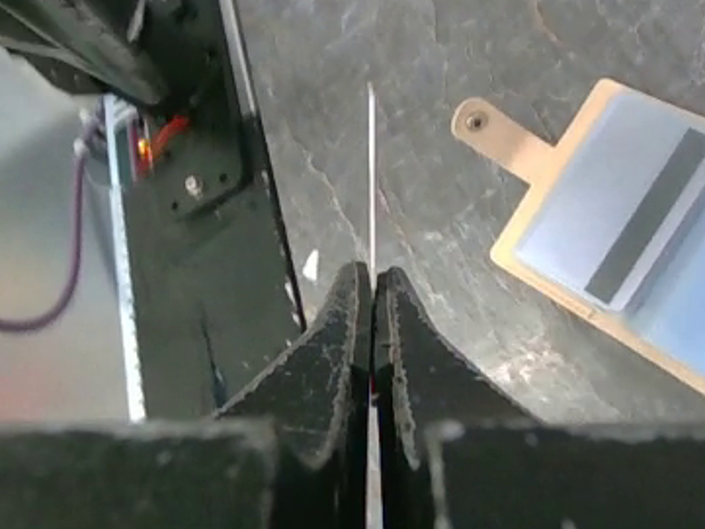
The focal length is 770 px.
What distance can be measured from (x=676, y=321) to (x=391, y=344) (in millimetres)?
247

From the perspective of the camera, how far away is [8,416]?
20.77 inches

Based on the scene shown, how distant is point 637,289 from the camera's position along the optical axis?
32.6 cm

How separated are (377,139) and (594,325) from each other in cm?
16.2

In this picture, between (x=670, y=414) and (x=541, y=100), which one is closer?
(x=670, y=414)

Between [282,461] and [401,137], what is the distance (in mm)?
389

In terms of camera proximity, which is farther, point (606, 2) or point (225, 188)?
point (225, 188)

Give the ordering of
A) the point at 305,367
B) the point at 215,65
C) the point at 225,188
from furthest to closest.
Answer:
the point at 215,65
the point at 225,188
the point at 305,367

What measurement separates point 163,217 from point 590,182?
276 mm

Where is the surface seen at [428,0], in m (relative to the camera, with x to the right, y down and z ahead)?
(0.045, -0.154, 0.434)

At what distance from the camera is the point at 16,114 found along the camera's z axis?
62.9cm

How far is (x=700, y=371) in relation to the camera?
11.92 inches

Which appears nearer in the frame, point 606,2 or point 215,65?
point 606,2

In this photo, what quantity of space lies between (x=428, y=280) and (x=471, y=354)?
0.045 m

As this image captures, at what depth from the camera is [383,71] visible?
0.437 m

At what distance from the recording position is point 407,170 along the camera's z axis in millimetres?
410

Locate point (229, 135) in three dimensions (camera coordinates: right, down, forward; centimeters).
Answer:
(-7.6, -8.1, 47.6)

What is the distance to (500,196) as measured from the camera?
0.377 meters

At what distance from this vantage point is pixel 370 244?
0.409 metres

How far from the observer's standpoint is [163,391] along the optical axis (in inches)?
18.01

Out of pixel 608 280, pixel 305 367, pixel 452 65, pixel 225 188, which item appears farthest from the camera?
pixel 225 188

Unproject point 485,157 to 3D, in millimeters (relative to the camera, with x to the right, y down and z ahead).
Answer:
(68, -55, 387)

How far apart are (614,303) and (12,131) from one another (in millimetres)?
505
